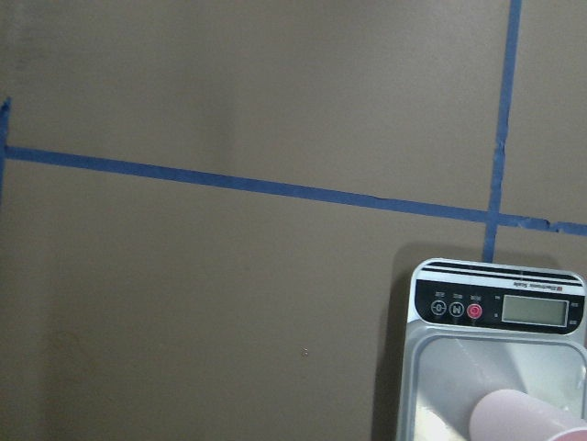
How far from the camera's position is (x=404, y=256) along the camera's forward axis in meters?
0.355

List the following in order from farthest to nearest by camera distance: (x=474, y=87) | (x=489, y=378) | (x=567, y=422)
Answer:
(x=474, y=87)
(x=489, y=378)
(x=567, y=422)

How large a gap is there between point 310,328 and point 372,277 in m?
0.066

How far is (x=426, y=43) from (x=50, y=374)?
15.97 inches

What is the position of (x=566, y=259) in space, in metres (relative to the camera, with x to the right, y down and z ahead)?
(0.233, 0.031, 0.363)

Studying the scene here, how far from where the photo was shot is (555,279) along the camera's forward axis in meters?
0.343

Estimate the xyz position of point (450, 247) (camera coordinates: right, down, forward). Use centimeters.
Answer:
(13.1, 2.1, 35.7)

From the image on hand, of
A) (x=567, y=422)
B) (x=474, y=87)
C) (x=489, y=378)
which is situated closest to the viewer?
(x=567, y=422)

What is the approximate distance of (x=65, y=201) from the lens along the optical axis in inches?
13.27

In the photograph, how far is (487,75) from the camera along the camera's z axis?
1.162 feet

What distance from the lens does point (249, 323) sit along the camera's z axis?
349mm

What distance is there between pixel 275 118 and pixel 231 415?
245mm

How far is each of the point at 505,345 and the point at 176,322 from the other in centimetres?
25.9

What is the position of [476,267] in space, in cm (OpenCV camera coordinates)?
(14.5, 3.6, 33.9)

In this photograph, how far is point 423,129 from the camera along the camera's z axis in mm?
353

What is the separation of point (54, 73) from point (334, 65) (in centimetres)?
22.1

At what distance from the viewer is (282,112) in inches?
13.62

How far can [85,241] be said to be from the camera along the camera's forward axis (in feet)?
1.112

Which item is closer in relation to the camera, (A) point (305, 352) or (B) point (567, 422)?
(B) point (567, 422)

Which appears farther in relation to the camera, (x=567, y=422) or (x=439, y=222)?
(x=439, y=222)

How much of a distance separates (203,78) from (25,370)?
0.273 metres

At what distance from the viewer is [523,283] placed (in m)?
0.342

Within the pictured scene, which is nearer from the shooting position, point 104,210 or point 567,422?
point 567,422
